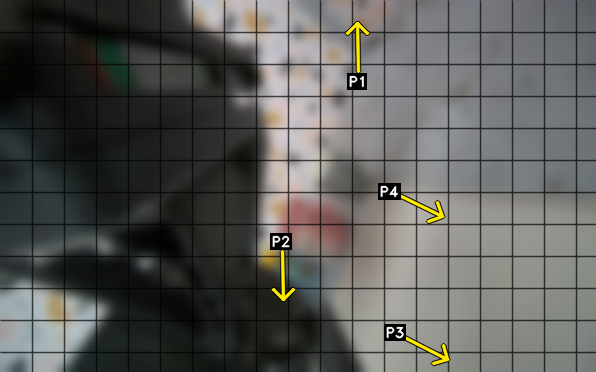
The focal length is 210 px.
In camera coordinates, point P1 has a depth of 63.9 cm.
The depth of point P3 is 20.7 cm.
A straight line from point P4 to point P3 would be 14.2 cm long.
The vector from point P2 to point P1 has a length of 79.3 cm.
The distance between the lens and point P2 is 8.3 cm.
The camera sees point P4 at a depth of 25.8 cm.
